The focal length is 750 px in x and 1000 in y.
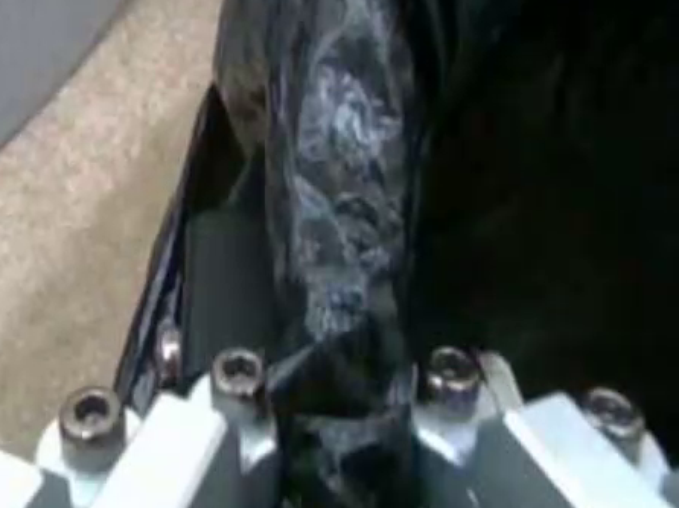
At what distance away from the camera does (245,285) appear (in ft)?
0.41

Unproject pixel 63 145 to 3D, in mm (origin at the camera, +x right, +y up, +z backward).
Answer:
(-203, 60, -524)

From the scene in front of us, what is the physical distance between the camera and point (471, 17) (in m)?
0.14

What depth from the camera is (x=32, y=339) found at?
0.45 metres

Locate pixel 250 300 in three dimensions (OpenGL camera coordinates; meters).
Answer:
(-0.015, -0.006, -0.122)

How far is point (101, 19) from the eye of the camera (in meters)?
0.56

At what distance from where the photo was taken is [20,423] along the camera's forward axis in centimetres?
42.2

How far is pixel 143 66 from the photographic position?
1.888 feet

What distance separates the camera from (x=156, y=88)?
56.7 centimetres

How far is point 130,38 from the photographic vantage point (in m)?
0.59

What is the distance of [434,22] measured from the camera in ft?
0.43
